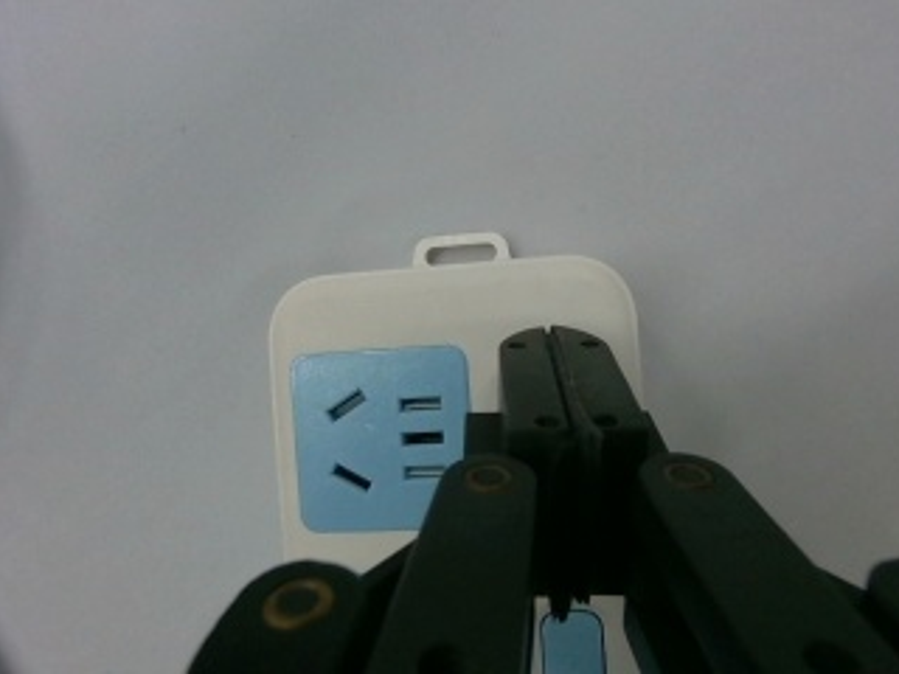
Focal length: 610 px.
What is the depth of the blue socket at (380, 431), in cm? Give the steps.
True span ~ 3.4 cm
Endpoints: (380, 349), (380, 529)
Span in the image = 529 - 349 = 180 px
Depth = focal length * true span / span in the image = 610 * 3.4 / 180 = 11.5 cm
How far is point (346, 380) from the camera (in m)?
0.115
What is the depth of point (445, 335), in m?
0.113
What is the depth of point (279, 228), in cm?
14.8
